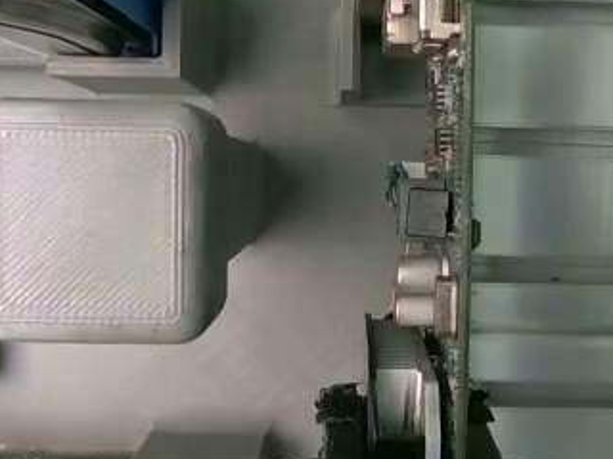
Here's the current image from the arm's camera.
depth of the spot at x=525, y=400 (cm)	23
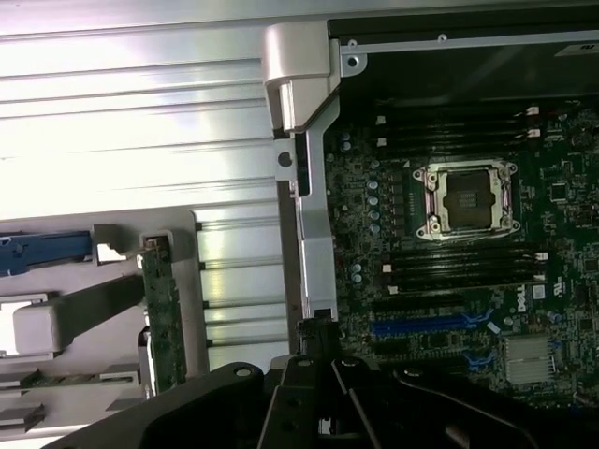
depth of the gpu seen at x=161, y=323 (cm)	31
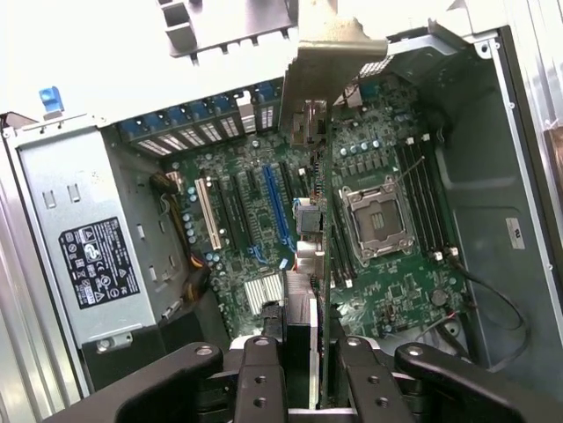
depth of the motherboard seen at x=378, y=283 (cm)	43
